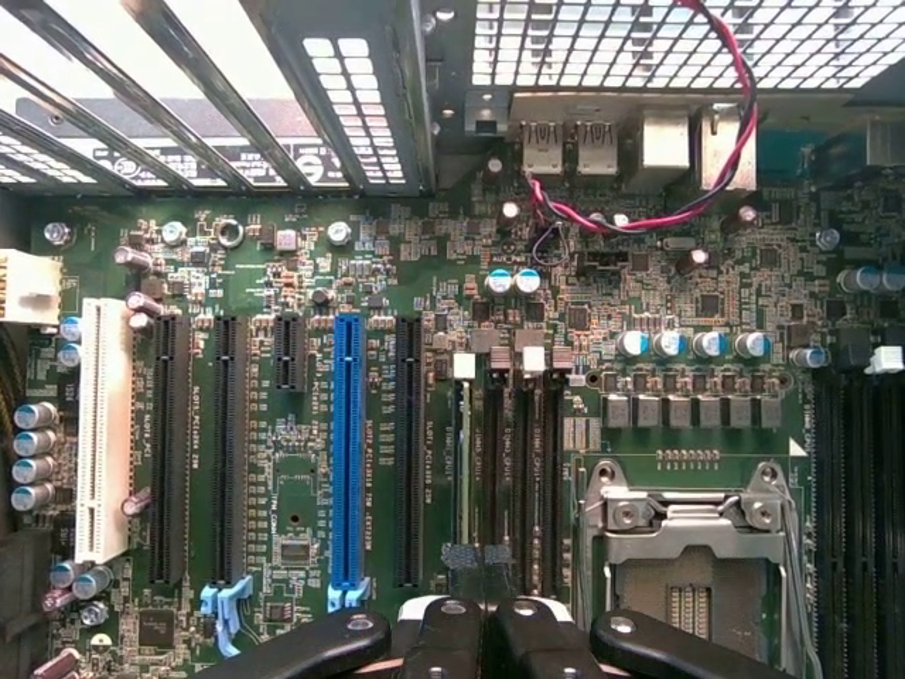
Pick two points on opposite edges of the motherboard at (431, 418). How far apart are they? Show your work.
True size ≈ 26.8 cm
Edge pixels: (49, 422), (817, 415)
Size in the image = √((817 − 49)² + (422 − 415)²) = 768 px
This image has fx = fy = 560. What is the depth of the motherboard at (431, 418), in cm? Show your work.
Depth = focal length × true size ÷ size in the image = 560 × 26.8 ÷ 768 = 19.5 cm
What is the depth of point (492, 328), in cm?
19.5
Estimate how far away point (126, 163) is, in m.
0.173
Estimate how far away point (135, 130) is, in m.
0.148
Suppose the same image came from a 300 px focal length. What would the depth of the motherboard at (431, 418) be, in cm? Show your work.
Depth = focal length × true size ÷ size in the image = 300 × 26.8 ÷ 768 = 10.5 cm
